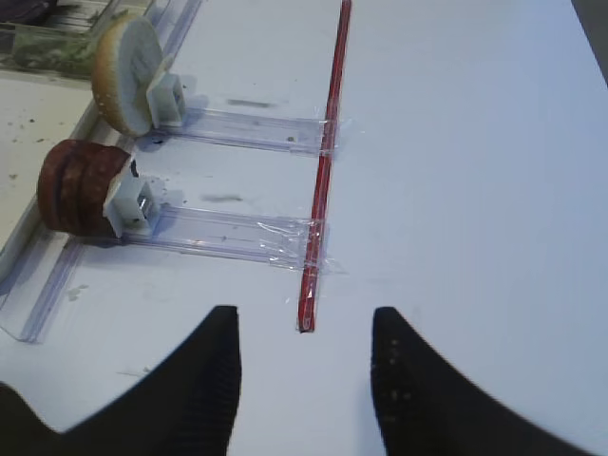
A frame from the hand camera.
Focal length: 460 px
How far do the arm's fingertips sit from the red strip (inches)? I estimate 7.8 inches.
